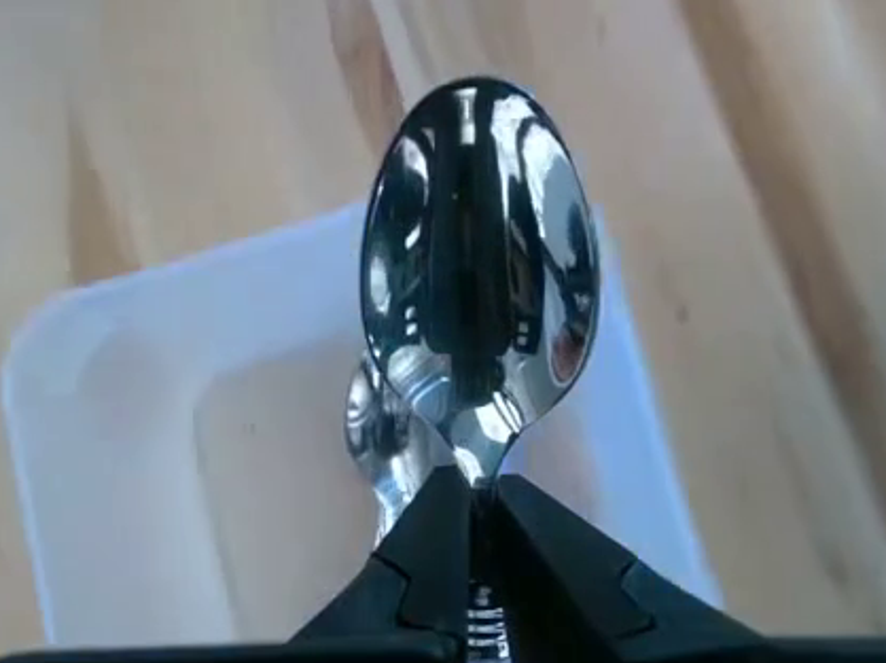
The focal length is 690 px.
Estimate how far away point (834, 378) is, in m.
0.183
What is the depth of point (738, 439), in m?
0.183
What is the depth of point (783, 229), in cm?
18.9
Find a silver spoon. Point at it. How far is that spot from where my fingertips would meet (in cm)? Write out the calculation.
Where the fingertips would meet: at (495, 499), depth ≈ 10.9 cm
Silver spoon: at (482, 276), depth ≈ 9.8 cm
Forward = object depth − fingertip depth = 9.8 − 10.9 = -1.1 cm
Right of the fingertips ≈ -0.3 cm
Down from the fingertips ≈ -3.4 cm
Distance = √(forward² + right² + down²) = √((-1.1)² + (-0.3)² + (-3.4)²) = 3.6 cm
